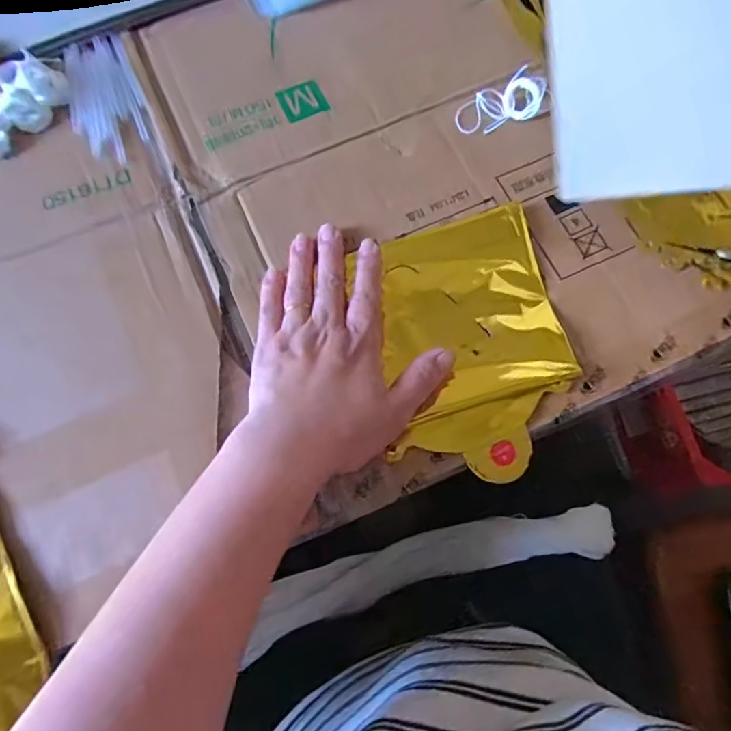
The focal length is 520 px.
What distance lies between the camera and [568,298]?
1.104 feet

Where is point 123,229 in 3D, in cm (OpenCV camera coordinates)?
(-16.9, -9.6, 36.3)

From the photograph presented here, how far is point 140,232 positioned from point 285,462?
0.211 metres

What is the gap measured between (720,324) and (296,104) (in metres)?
0.335

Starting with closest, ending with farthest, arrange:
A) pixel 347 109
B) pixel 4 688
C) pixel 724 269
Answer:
1. pixel 4 688
2. pixel 724 269
3. pixel 347 109

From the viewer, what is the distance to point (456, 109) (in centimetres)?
38.5

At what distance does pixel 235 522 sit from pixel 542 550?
1.190ft

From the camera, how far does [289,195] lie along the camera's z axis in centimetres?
37.0

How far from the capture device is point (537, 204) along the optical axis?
362 mm

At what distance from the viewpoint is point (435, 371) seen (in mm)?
309

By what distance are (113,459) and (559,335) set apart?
27.9cm

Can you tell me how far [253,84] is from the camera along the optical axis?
40.9 centimetres

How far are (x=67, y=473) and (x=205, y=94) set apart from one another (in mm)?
297

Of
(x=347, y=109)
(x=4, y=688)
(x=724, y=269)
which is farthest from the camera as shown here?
(x=347, y=109)

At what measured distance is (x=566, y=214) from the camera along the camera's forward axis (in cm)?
35.9

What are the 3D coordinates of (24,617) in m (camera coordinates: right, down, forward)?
(-0.184, 0.136, 0.278)

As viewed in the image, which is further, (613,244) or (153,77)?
(153,77)

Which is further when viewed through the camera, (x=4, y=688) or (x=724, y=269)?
(x=724, y=269)

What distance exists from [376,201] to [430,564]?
0.362 meters

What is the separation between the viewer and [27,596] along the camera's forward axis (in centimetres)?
28.2

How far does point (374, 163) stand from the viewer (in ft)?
1.243

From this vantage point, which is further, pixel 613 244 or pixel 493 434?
pixel 613 244

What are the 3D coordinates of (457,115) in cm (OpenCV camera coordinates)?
(6.8, -18.6, 38.4)
